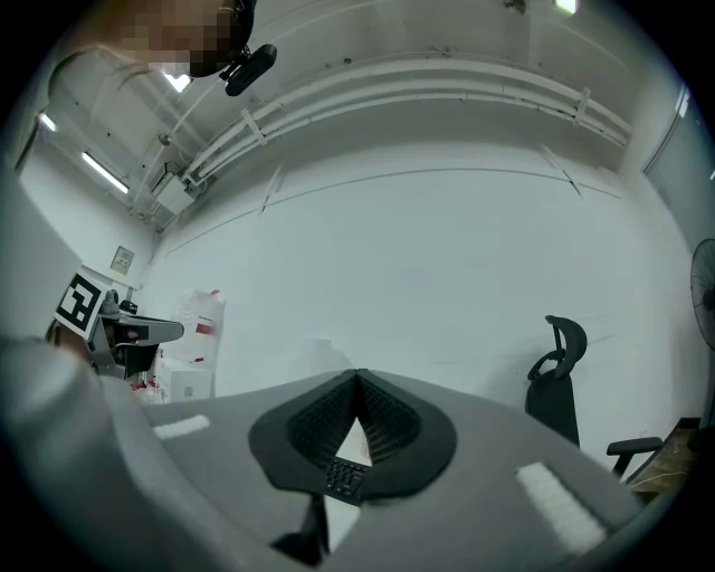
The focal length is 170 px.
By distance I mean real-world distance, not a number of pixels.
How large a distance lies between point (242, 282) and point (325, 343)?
2.749ft

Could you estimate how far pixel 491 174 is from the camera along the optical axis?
2.765 feet

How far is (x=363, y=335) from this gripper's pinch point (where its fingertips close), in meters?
0.616

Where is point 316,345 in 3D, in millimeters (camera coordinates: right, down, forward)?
(-152, 229, 588)

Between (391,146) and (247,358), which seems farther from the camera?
(391,146)

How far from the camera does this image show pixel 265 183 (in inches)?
62.35

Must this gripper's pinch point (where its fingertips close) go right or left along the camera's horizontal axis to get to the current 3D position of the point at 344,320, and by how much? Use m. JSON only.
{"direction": "left", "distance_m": 0.054}

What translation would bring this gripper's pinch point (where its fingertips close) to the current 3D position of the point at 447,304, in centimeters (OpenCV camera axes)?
(38.0, 3.6, 54.9)

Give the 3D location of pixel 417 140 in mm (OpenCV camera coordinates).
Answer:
(537, -1302, 1218)

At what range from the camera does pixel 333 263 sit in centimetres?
88.0

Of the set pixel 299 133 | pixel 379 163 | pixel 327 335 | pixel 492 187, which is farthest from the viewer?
pixel 299 133

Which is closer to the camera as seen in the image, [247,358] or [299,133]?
[247,358]

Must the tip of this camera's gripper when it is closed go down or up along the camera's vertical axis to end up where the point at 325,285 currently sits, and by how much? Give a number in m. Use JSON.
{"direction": "up", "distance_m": 0.042}

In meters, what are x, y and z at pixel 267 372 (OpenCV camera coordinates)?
(-0.461, 0.455, 0.742)

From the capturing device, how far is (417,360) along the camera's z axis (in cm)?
60.6

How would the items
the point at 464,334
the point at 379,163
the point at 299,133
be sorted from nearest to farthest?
the point at 464,334
the point at 379,163
the point at 299,133

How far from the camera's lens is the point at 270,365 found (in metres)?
0.752

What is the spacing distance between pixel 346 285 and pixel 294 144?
7.248ft

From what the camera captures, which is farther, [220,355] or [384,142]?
[384,142]

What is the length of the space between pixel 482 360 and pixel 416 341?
0.277m

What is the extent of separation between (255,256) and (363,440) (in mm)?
1242

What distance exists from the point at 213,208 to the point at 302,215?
1.917 metres

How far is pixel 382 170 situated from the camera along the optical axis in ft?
3.521

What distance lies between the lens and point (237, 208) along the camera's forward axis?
157.4 cm

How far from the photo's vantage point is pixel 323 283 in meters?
0.850

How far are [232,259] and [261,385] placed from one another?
0.990 metres

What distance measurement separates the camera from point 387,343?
661mm
